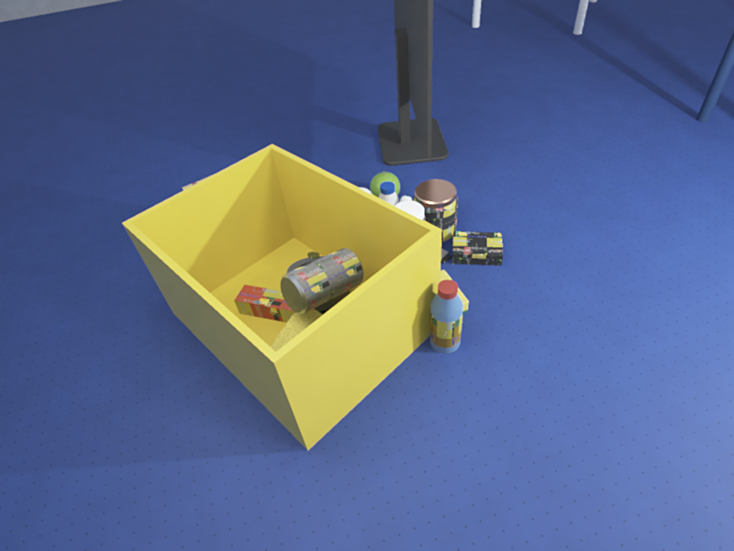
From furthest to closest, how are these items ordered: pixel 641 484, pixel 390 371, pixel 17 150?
pixel 17 150
pixel 390 371
pixel 641 484

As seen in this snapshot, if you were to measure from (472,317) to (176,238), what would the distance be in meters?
0.534

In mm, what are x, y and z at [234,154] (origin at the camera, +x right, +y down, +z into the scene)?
(-368, -335, 1314)

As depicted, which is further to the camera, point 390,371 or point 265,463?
point 390,371

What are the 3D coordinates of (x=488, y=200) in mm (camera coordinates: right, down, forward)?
(274, -169, 1069)

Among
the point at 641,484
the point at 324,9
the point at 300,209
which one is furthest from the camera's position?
the point at 324,9

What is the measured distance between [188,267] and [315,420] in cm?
39.2

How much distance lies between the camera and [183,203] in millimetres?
801

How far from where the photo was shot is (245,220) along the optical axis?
35.94 inches

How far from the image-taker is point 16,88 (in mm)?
1817

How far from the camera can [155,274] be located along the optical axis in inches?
31.28

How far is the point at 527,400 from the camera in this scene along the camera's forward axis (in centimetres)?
71.3

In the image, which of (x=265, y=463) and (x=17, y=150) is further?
(x=17, y=150)

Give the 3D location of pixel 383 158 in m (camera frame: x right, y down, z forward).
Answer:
(0.041, -0.300, 1.217)

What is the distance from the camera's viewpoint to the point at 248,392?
2.512 feet

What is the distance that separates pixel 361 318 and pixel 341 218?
0.870 ft

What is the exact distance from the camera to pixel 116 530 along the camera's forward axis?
0.632m

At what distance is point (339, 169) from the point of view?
1.215 m

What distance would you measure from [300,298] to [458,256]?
360mm

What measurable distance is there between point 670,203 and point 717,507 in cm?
64.3

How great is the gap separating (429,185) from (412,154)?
0.958 ft

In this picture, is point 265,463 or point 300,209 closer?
point 265,463

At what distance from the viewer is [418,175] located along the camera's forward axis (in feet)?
3.815
